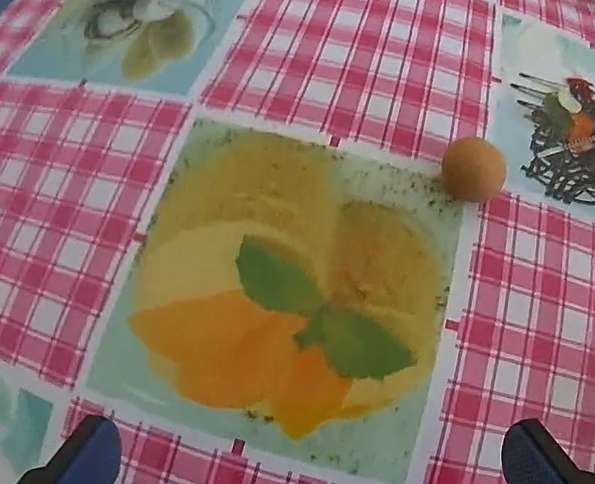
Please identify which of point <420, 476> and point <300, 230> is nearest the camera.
point <420, 476>
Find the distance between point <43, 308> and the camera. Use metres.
0.158m
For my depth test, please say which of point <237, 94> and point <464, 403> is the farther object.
point <237, 94>
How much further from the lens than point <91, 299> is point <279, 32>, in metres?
0.052m
